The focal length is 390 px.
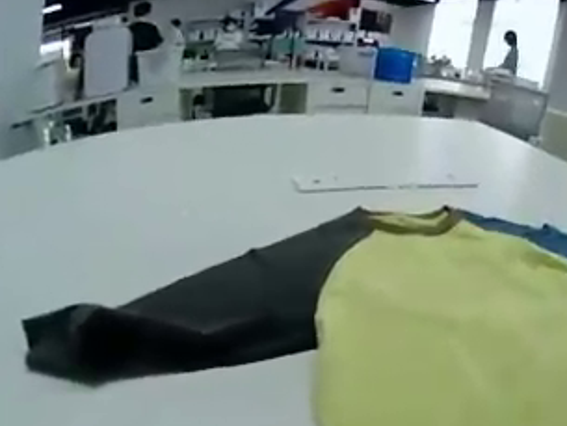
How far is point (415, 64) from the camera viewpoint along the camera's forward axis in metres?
2.580

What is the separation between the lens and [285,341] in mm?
271

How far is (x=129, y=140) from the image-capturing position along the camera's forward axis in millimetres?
932

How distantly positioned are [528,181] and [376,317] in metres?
0.543

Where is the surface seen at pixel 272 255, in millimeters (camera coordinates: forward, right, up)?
(380, -11, -40)

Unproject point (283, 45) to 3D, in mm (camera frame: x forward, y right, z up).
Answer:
(5531, -158, 2486)

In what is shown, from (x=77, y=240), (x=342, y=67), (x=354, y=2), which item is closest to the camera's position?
(x=77, y=240)

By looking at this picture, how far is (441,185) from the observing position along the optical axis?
22.77 inches

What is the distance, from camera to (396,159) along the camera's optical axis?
699mm

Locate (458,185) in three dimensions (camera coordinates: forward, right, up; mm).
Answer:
(581, 272, 51)

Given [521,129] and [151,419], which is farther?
[521,129]

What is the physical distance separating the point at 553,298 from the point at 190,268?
0.347 meters

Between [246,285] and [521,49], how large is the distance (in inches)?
234.66

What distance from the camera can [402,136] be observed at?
2.905 feet

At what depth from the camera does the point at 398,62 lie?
102.34 inches

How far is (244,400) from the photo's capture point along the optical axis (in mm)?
224

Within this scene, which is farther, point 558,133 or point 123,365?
point 558,133

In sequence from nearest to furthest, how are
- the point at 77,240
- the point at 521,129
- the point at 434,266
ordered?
the point at 434,266 < the point at 77,240 < the point at 521,129

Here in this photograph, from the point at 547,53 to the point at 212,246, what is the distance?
5.568 m

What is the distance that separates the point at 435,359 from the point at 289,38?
5.968 metres

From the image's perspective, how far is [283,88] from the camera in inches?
114.57

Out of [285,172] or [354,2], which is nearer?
[285,172]

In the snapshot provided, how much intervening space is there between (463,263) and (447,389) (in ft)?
0.573
